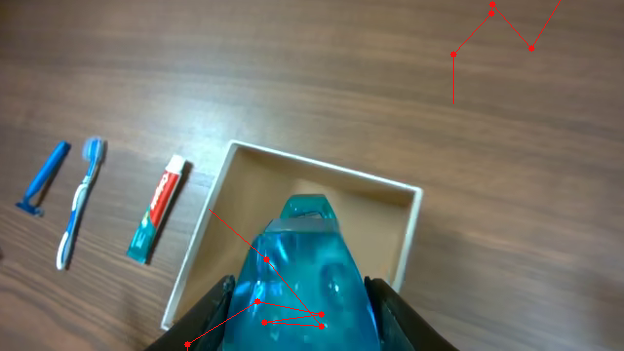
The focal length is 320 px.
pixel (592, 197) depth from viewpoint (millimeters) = 334
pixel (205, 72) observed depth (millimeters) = 464
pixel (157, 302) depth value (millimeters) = 391
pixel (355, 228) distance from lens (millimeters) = 368
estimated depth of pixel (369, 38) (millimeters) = 428
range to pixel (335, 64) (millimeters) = 427
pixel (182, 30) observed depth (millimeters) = 492
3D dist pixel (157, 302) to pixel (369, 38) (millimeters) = 440
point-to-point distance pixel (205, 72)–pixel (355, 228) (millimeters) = 312
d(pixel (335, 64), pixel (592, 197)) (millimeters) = 330
